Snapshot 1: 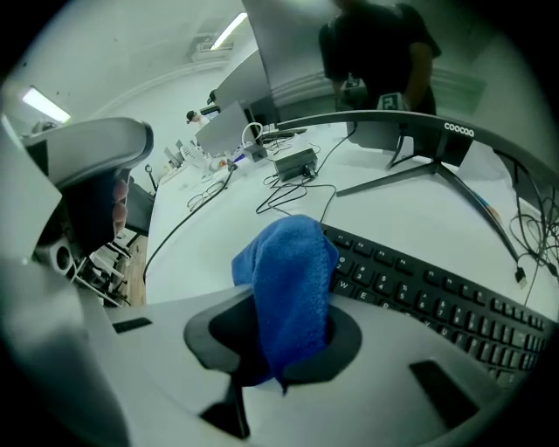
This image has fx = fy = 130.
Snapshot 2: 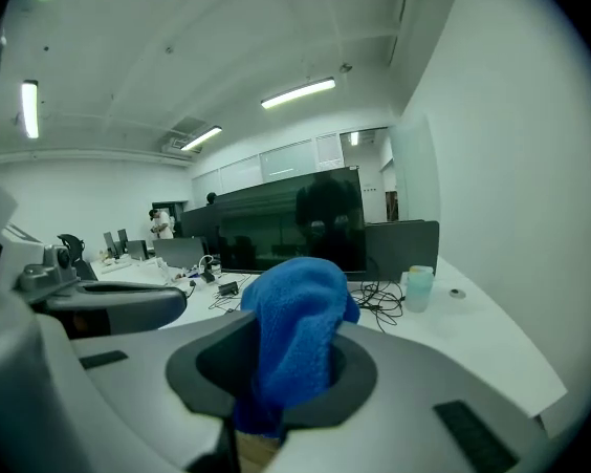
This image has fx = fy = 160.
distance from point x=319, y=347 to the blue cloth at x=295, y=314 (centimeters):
2.0
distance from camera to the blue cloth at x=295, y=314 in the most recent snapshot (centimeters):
8.0
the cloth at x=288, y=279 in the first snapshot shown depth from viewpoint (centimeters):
7.6
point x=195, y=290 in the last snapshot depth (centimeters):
72.5
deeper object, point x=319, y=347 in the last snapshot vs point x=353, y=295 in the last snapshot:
point x=353, y=295 in the last snapshot
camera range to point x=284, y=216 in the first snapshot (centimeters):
21.6
